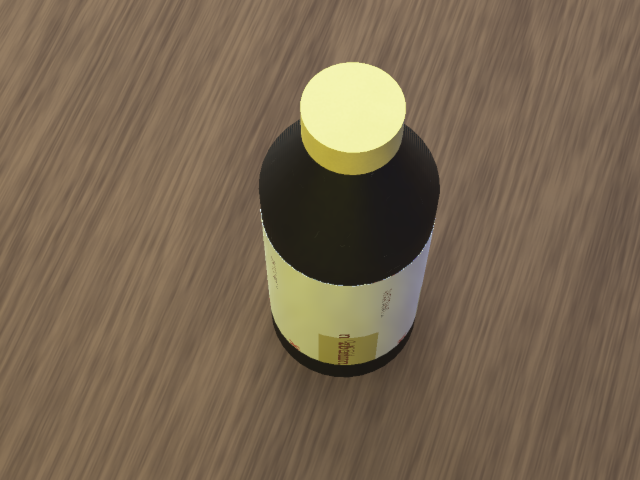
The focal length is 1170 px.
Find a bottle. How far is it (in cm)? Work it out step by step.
Pixel: (347, 223)
Edges: (262, 219), (434, 219)
Size in pixels = 434 - 262 = 172 px
Physical size ≈ 5.4 cm
Distance = focal length × physical size / size in pixels = 1170 × 5.4 / 172 = 36.7 cm
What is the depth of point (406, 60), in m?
0.52
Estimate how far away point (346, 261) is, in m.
0.36
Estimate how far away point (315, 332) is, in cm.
42.0
